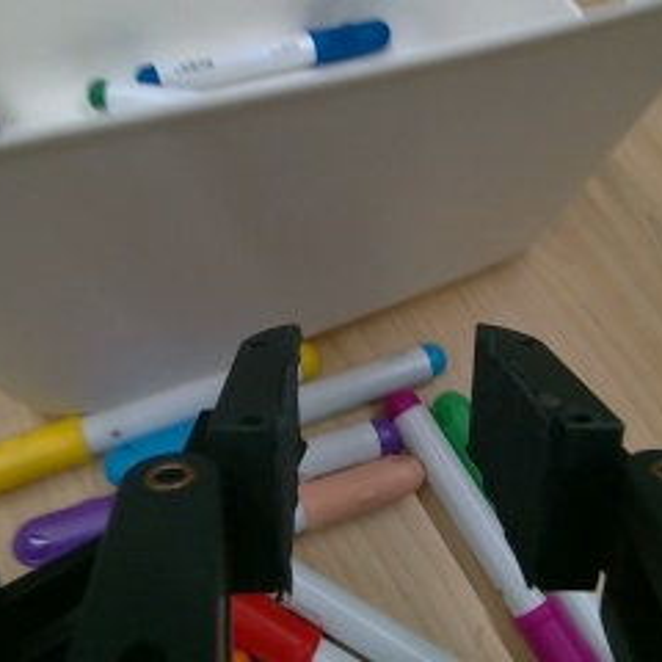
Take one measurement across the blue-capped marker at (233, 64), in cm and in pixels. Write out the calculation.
True size ≈ 12.8 cm
Opposite edges: (145, 82), (391, 33)
Apparent size = √((391 − 145)² + (82 − 33)²) = 251 px
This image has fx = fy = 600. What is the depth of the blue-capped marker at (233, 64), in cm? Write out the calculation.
Distance = focal length × true size ÷ apparent size = 600 × 12.8 ÷ 251 = 30.6 cm
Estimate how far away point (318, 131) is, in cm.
12.3
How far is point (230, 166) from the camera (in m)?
0.122
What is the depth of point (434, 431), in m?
0.227
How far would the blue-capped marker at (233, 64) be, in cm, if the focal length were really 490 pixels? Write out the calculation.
Distance = focal length × true size ÷ apparent size = 490 × 12.8 ÷ 251 = 25.0 cm
